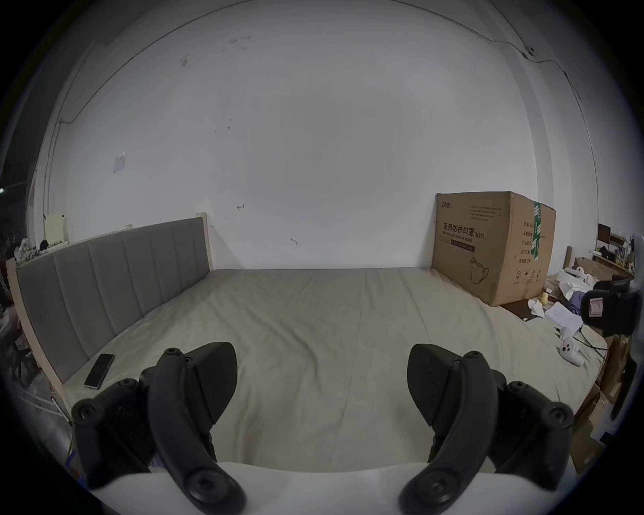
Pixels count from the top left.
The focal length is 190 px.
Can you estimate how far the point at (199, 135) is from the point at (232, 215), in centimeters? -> 64.6 cm
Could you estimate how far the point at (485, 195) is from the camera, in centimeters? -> 62.7 cm
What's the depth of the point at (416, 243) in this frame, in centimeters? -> 115.4 cm
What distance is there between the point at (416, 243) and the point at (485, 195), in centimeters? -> 57.4 cm
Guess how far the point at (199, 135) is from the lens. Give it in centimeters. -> 94.3 cm
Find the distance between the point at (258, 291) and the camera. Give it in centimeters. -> 83.0 cm
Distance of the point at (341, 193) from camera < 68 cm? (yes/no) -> no
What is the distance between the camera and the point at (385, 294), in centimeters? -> 78.7 cm
